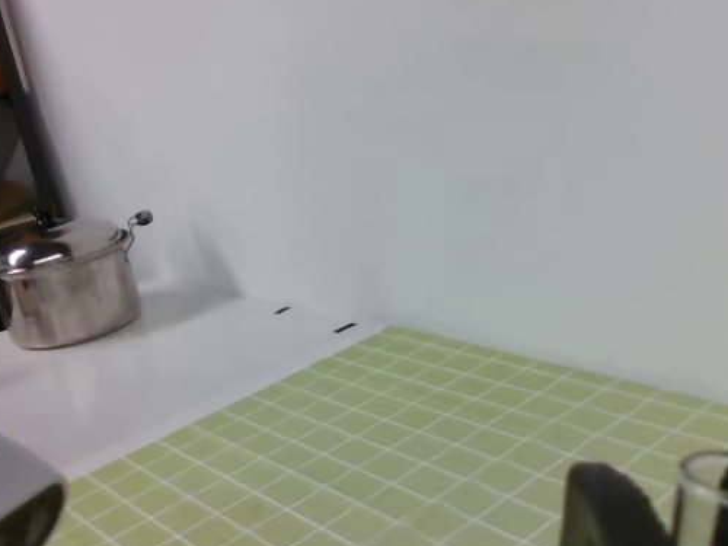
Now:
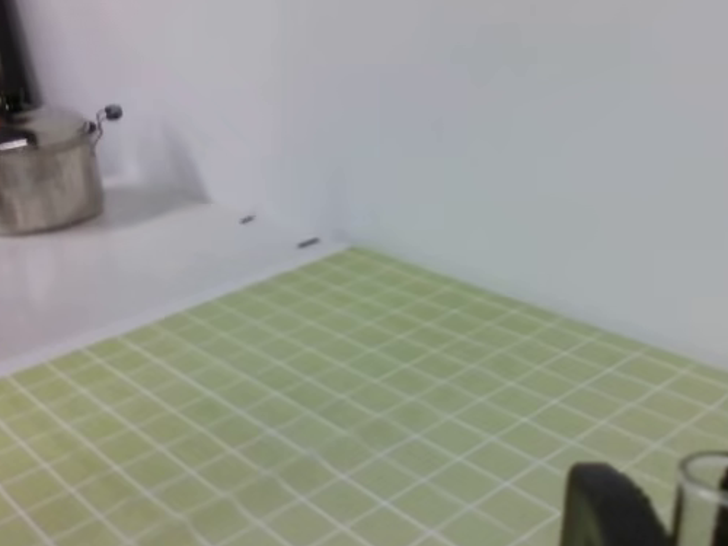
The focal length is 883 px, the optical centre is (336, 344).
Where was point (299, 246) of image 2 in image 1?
[335, 332]
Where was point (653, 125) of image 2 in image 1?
[687, 175]
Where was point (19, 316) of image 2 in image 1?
[60, 429]
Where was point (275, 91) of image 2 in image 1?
[299, 181]
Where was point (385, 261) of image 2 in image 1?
[424, 338]
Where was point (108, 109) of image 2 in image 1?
[138, 216]
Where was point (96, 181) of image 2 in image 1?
[131, 286]
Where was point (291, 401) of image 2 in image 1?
[340, 494]
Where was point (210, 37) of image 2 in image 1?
[231, 136]
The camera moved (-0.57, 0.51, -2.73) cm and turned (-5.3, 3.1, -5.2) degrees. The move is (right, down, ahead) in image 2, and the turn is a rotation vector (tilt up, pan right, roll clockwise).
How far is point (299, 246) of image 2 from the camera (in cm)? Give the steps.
Match in image 1: (335, 332)
Lens distortion: small
Corrected for the turn = (335, 332) rotated by (5.3, -3.1, 5.2) degrees = (292, 248)
Disparity in x = 292 − 299 = -7 px, too small to triangulate
Depth by eye ≈ 113.8 cm
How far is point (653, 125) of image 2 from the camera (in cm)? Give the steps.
Match in image 1: (687, 175)
Lens distortion: small
Corrected for the turn = (687, 175) rotated by (5.3, -3.1, 5.2) degrees = (657, 124)
Disparity in x = 657 − 653 = 4 px, too small to triangulate
Depth by eye ≈ 75.5 cm
